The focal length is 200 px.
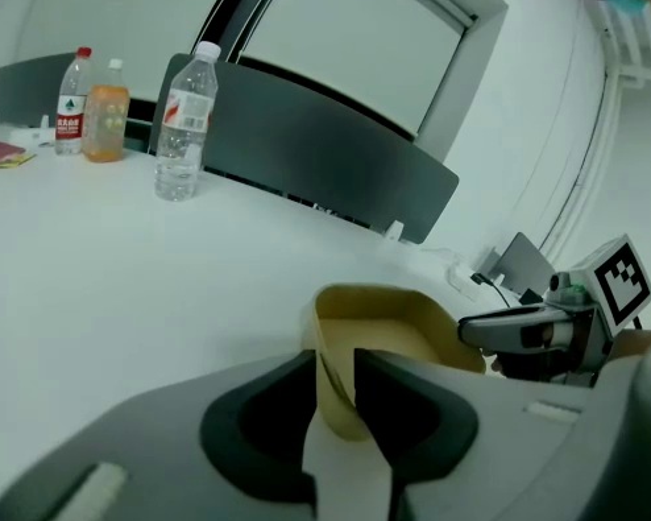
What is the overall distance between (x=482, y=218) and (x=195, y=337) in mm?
940

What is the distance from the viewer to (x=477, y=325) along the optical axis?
15.6 cm

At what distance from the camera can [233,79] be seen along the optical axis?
0.31 meters

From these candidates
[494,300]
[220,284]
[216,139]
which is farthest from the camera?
[494,300]

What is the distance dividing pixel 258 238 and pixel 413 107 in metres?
0.76

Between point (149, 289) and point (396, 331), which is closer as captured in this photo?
point (149, 289)

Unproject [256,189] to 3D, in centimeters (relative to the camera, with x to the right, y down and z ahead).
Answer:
(-16.8, -17.1, 45.1)

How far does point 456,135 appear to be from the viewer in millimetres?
481

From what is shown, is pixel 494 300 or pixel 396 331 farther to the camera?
pixel 494 300

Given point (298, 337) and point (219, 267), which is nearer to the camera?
point (298, 337)

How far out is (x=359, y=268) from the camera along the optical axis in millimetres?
316

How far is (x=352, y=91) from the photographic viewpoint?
21.62 inches

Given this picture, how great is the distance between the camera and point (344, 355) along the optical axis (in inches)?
6.45

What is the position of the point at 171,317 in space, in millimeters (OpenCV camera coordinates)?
(-114, 43, 126)

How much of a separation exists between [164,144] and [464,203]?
83.9 cm

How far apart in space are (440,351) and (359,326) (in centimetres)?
10.1

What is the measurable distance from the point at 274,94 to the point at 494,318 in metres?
0.52

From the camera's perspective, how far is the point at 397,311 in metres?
0.23

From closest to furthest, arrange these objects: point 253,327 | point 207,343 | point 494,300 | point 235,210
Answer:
1. point 207,343
2. point 253,327
3. point 235,210
4. point 494,300

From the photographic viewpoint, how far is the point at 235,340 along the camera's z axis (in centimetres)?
13.6

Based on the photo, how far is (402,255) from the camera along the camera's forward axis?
477mm

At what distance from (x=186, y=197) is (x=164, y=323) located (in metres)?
0.23

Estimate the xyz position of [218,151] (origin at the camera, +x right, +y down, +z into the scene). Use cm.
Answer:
(-24.8, -24.8, 38.9)
